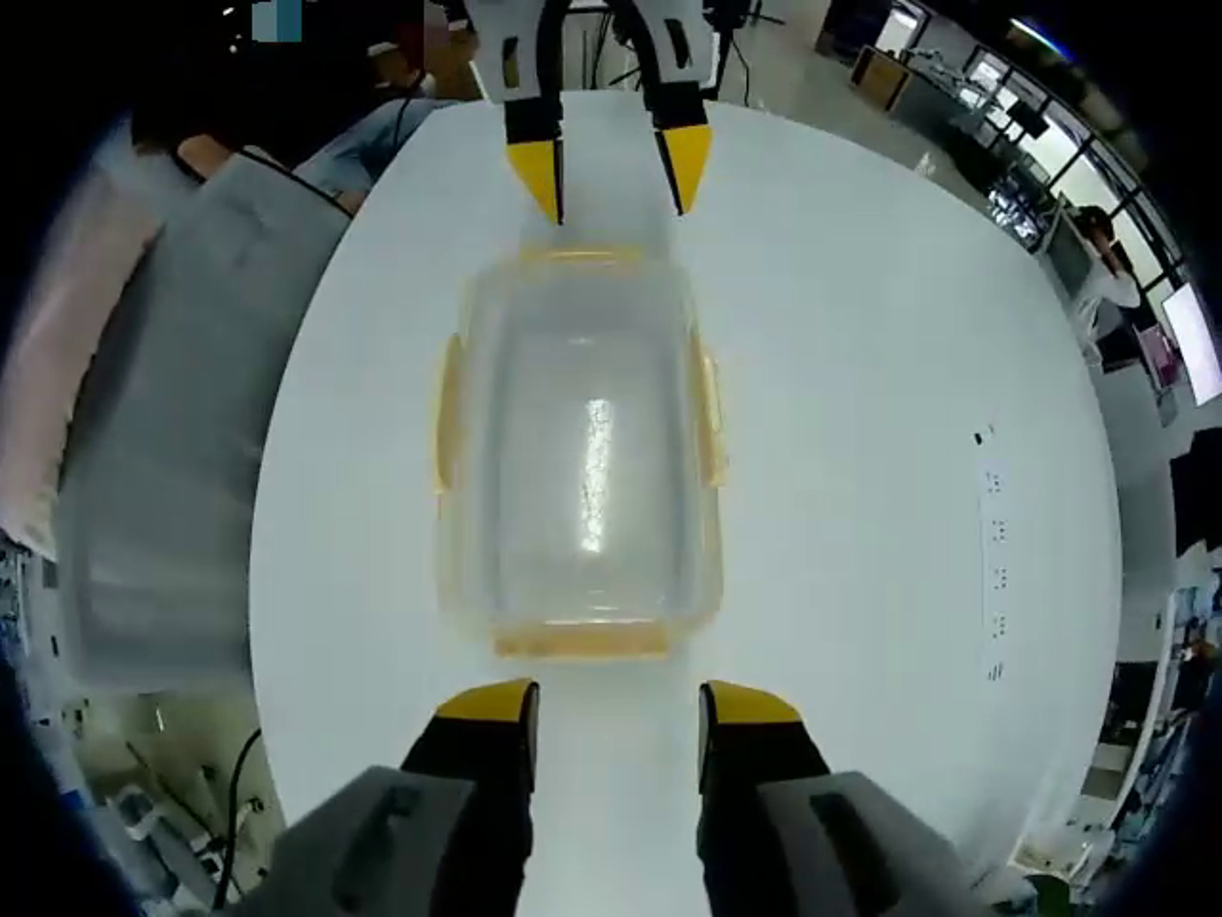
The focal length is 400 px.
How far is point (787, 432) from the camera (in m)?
0.24
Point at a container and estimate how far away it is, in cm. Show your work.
Position in the image: (579, 409)
Endpoints: (436, 454), (722, 454)
Size in pixels = 722 - 436 = 286 px
True size ≈ 17.0 cm
Distance = focal length * true size / size in pixels = 400 * 17.0 / 286 = 23.8 cm
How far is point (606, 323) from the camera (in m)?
0.25
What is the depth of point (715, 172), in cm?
29.5
